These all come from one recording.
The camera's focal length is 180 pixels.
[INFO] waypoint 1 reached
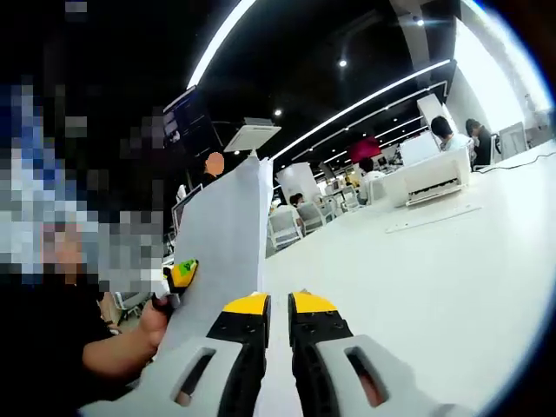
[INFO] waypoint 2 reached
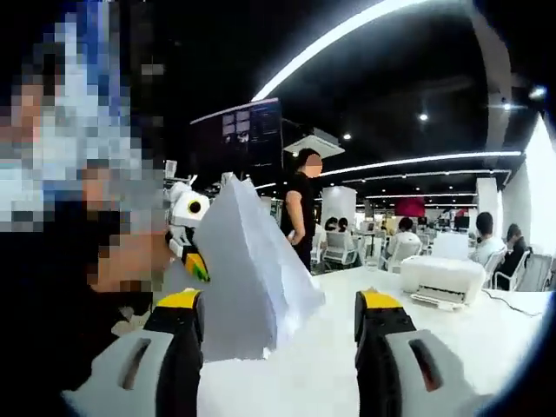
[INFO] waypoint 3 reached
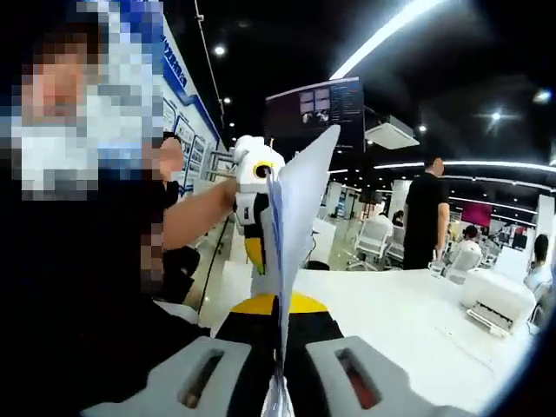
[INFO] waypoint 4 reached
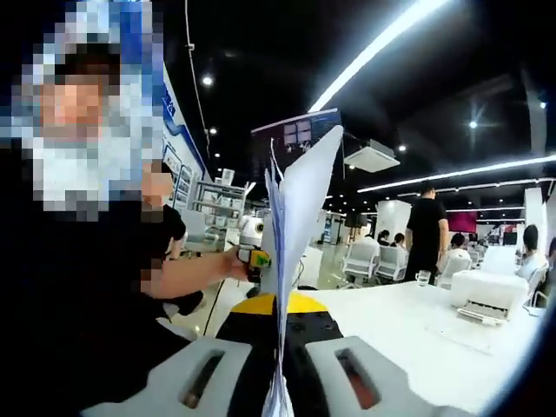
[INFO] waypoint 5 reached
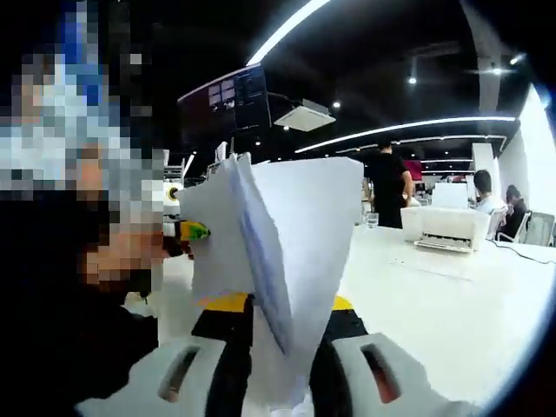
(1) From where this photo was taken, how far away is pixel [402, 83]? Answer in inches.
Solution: around 76.2 in
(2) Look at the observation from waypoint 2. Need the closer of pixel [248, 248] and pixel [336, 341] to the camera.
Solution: pixel [248, 248]
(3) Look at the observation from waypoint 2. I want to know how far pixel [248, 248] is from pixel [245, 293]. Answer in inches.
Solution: around 1.9 in
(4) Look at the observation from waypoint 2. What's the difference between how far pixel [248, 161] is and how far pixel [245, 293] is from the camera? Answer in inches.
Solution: around 26.5 in
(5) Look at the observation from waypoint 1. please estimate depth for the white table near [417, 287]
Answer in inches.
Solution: around 6.8 in
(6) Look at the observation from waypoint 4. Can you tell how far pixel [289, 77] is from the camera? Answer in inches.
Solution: around 79.5 in
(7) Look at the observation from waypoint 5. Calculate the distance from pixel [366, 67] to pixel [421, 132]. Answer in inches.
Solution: around 113.8 in
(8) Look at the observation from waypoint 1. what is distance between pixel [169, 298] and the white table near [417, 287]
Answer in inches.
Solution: around 13.6 in
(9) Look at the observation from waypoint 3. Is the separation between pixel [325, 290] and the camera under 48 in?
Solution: yes
